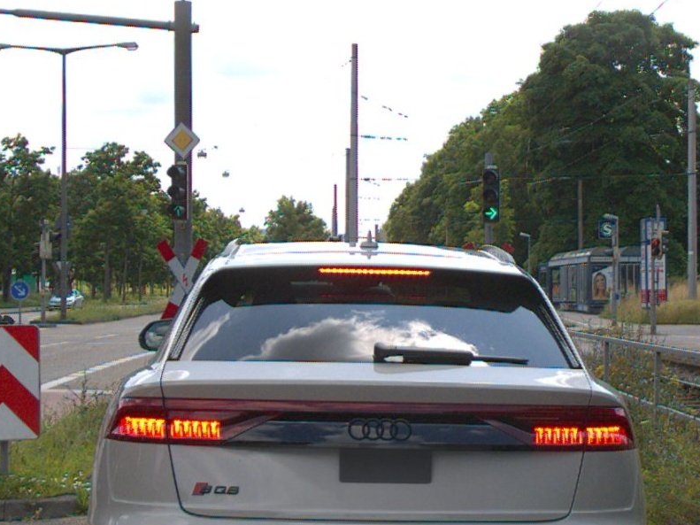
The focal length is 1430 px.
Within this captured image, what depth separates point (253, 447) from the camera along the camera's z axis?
452 cm

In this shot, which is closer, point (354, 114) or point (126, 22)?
point (126, 22)

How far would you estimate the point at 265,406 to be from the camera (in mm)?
4550

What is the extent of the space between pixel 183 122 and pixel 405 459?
18.2 m

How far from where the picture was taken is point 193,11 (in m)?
22.3

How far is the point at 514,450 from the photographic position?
455 centimetres

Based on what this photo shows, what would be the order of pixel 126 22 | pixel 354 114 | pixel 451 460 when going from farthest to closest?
pixel 354 114 → pixel 126 22 → pixel 451 460

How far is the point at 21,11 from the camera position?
22344 millimetres

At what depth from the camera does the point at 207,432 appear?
4.59 meters

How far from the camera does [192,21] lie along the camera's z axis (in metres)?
22.4

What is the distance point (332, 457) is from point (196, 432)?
17.5 inches

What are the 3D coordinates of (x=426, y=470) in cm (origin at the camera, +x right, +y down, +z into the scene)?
(24, 63, 455)

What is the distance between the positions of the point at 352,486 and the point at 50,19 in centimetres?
1889

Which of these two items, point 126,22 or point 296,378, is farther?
point 126,22

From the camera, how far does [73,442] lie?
1195 centimetres

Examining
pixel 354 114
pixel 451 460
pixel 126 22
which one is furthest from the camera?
pixel 354 114

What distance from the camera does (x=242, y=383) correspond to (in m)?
4.52

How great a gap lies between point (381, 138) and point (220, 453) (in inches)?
2109

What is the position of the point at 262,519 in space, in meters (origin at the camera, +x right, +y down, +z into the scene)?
(-0.27, 0.76, 4.45)

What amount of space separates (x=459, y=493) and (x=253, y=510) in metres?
0.66

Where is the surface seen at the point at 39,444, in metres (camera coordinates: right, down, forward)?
(-2.50, 1.40, 11.58)

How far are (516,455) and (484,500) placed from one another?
0.17 meters

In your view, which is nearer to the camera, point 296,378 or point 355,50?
point 296,378
